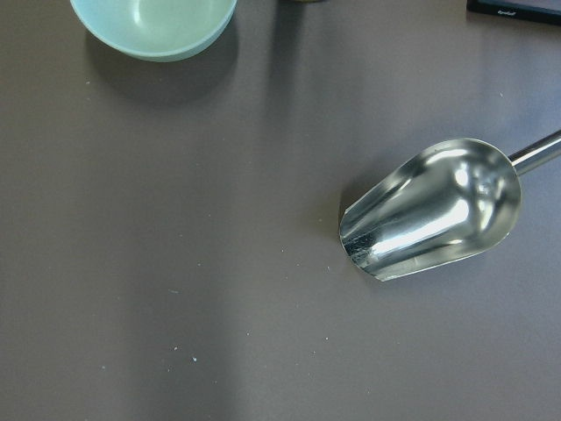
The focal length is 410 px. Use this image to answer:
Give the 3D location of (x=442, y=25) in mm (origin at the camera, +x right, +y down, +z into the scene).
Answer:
(149, -170, 376)

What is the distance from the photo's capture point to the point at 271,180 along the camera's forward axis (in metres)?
0.365

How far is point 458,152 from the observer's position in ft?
1.129

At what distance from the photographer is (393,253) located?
1.166 feet

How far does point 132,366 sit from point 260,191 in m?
0.190

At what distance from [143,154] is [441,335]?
0.313m

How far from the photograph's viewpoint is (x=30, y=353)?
35.2 centimetres

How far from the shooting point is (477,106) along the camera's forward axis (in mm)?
375

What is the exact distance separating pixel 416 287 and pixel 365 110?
16.7cm

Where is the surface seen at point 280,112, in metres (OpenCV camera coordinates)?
(-0.001, -0.087, 0.368)

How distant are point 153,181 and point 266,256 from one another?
12.0 centimetres

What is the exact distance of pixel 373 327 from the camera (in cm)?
36.5

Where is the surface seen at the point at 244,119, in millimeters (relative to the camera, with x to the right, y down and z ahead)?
(-34, -81, 366)

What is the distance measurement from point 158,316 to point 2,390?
0.149 meters

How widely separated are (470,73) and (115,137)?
329 millimetres

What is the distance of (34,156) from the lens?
358 millimetres

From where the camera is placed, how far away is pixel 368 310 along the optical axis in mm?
365

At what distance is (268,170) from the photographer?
36.5 cm
